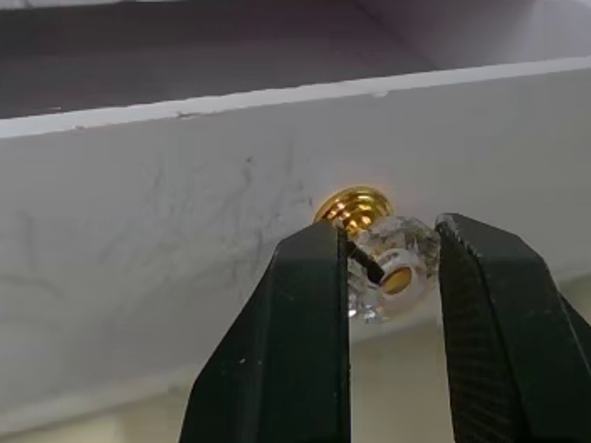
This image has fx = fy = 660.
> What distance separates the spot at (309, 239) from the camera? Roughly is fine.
Approx. 9 cm
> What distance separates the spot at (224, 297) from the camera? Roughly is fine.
Approx. 11 cm
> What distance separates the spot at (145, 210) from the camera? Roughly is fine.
Approx. 9 cm
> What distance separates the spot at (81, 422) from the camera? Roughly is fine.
Approx. 18 cm
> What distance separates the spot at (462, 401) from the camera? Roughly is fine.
Approx. 8 cm
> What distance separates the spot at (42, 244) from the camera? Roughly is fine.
Approx. 9 cm
